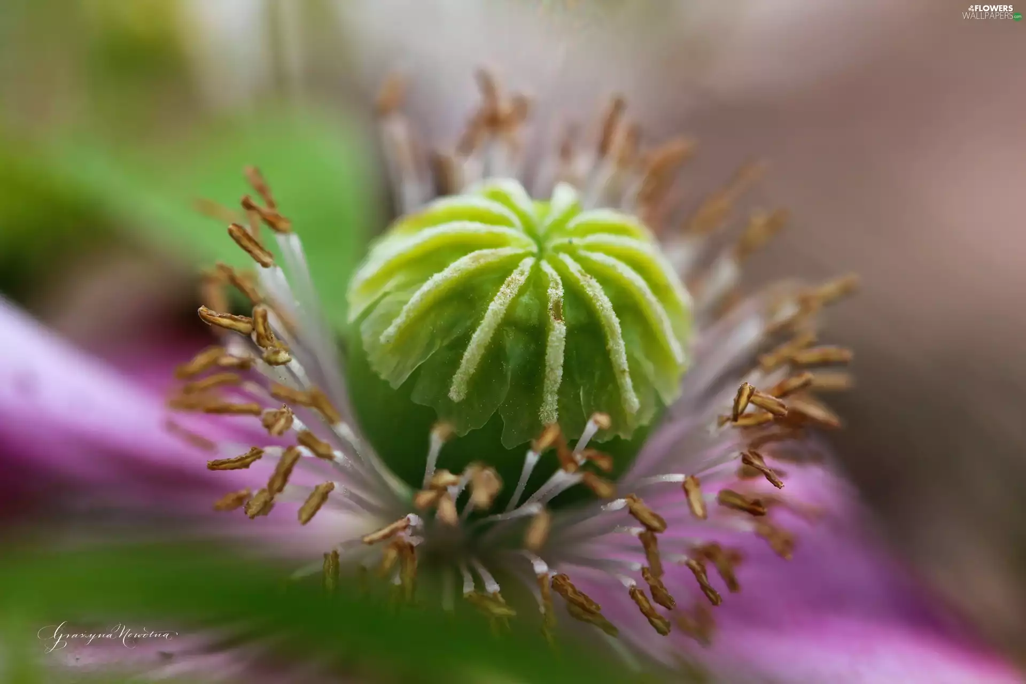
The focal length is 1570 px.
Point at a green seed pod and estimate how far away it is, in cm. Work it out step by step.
Location: (523, 312)
Opposite edges: (351, 284), (686, 340)
Span in the image = sqrt((686 - 351)^2 + (340 - 284)^2) = 340 px
True span ≈ 1.6 cm
Distance = focal length * true span / span in the image = 1570 * 1.6 / 340 = 7.4 cm
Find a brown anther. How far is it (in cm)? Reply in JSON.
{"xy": [821, 356], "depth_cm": 7.9}
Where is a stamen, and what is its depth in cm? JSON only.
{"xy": [436, 447], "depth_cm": 7.0}
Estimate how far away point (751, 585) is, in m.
0.087
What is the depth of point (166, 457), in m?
0.081
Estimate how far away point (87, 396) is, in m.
0.080
